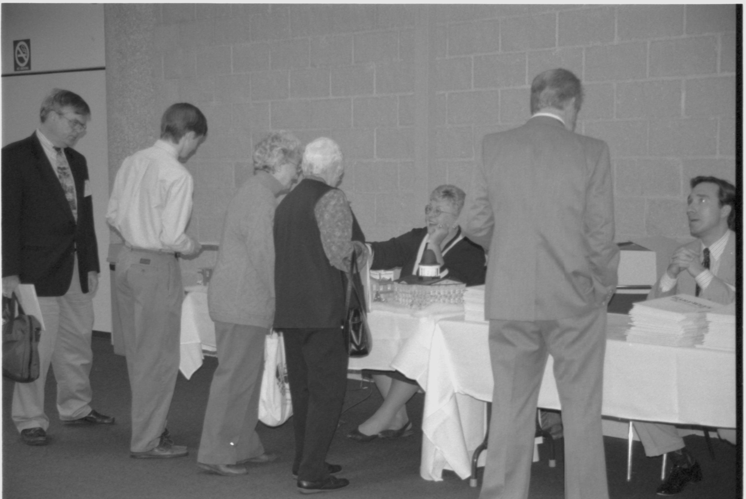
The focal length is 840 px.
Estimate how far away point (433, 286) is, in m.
3.182
